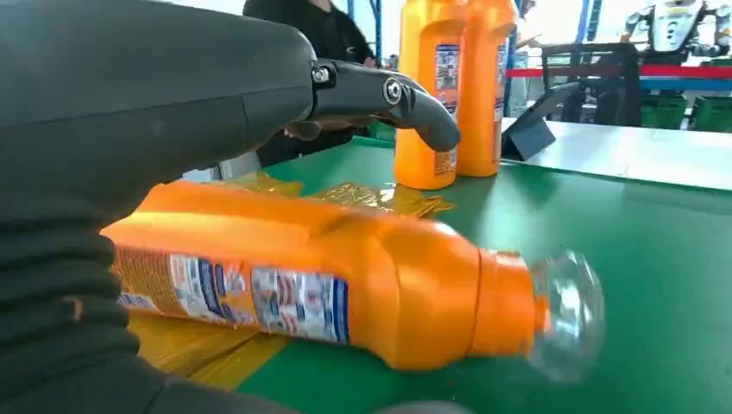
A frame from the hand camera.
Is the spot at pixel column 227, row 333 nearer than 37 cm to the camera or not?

yes

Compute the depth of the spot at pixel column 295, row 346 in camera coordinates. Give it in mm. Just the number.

219

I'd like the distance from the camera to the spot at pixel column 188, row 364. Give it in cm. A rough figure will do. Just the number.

21

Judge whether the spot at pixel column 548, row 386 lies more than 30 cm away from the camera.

no

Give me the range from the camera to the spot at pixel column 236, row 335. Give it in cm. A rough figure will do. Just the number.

23

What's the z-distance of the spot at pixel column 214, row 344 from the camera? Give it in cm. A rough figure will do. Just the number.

22

